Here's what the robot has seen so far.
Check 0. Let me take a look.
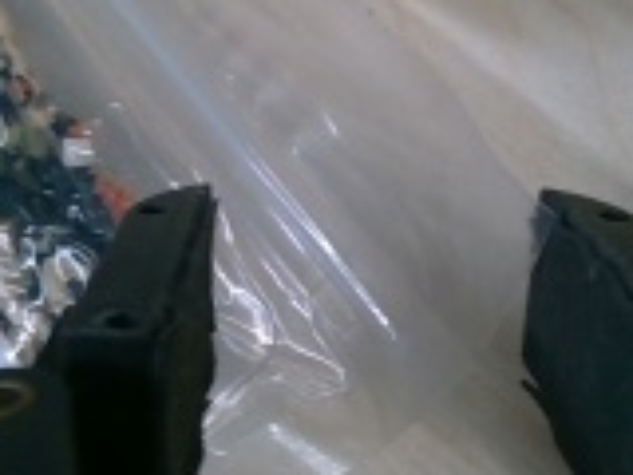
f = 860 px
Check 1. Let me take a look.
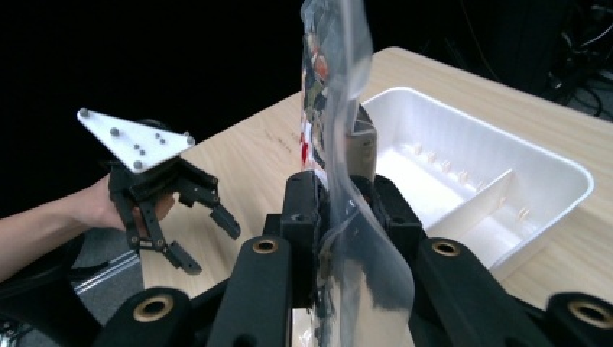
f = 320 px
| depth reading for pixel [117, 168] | 302 millimetres |
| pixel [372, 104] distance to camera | 397 millimetres |
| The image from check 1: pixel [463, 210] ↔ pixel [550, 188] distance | 76 millimetres |
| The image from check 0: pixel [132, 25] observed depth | 172 millimetres |
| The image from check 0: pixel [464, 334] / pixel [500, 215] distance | 19 millimetres |
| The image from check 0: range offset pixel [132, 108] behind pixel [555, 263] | 72 millimetres |
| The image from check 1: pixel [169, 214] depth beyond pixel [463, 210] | 181 millimetres |
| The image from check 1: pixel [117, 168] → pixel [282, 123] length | 314 millimetres |
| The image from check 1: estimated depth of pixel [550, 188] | 281 millimetres |
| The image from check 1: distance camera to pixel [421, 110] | 382 millimetres |
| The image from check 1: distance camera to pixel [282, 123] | 570 millimetres |
